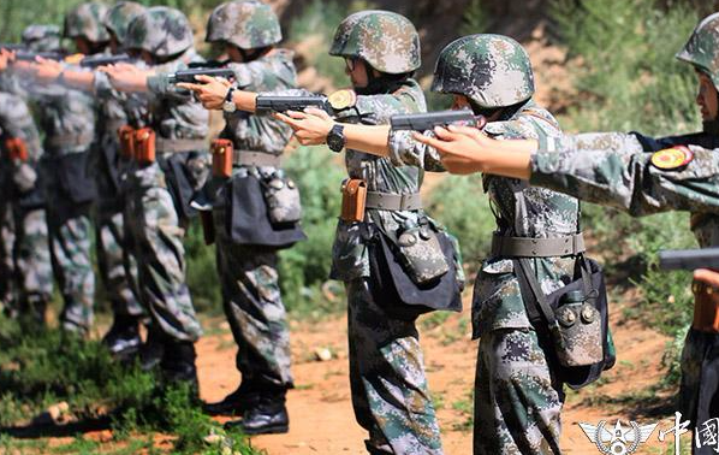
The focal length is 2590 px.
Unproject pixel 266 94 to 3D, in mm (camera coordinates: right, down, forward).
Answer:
(-432, -616, 12023)

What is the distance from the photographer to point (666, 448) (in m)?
12.9

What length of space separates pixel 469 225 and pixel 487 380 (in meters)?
11.2

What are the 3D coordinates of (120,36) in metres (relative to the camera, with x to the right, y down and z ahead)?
(-1.69, -1.35, 18.35)

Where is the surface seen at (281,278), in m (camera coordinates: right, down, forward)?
(-0.66, 0.44, 22.23)

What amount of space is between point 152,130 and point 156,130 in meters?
0.22

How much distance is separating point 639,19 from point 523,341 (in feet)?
48.4

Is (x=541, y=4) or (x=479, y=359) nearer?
(x=479, y=359)

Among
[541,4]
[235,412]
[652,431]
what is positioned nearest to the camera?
[652,431]

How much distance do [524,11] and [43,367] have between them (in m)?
9.96

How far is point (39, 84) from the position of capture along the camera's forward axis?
18197 millimetres

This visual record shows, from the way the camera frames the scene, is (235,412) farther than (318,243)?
No

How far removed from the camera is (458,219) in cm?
2153

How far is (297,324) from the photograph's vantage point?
2113 cm

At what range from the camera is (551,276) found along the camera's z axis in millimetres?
9778

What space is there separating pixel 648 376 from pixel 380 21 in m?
4.10

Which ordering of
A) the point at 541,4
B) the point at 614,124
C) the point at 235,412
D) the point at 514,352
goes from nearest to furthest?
the point at 514,352 < the point at 235,412 < the point at 614,124 < the point at 541,4

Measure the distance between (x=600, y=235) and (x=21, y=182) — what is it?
4987 millimetres

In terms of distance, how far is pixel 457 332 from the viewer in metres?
18.8

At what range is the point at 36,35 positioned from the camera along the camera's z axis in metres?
22.0

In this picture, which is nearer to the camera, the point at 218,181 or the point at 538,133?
the point at 538,133

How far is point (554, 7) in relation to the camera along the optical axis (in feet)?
84.3

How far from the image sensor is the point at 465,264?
2092cm
